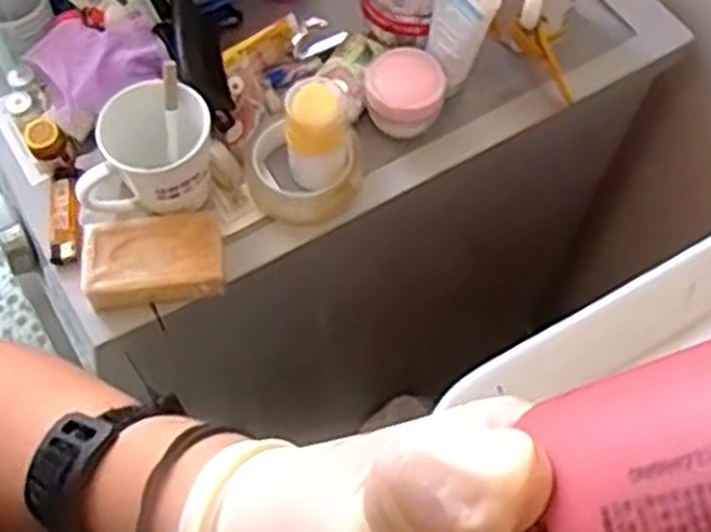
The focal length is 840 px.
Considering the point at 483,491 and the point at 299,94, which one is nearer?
the point at 483,491

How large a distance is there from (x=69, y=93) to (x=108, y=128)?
56 millimetres

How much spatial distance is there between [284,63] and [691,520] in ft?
2.10

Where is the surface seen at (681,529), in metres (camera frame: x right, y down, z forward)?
(0.044, 0.035, 0.121)

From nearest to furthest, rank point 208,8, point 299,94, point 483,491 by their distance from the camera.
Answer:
point 483,491
point 299,94
point 208,8

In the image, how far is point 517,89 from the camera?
2.352ft

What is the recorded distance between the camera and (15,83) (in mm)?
663

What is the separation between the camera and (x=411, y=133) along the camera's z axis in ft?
2.29

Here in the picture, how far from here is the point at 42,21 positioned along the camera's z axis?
64.9cm

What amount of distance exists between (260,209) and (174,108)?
110mm

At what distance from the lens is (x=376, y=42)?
725mm

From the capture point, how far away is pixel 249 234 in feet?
2.20

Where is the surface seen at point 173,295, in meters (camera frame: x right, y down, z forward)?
(-0.138, 0.021, 0.631)

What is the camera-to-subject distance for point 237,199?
68.3 cm

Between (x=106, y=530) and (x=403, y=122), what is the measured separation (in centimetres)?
48.4

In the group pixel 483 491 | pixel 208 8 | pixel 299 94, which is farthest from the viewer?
pixel 208 8

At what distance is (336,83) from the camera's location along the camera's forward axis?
2.221 feet

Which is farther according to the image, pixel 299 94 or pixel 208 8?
pixel 208 8

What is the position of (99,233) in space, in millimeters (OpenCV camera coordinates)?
(-195, -25, 629)

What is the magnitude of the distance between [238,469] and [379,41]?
0.56 meters

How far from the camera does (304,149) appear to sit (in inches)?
24.78

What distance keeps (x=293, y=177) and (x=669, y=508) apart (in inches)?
23.11

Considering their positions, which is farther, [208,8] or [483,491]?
[208,8]
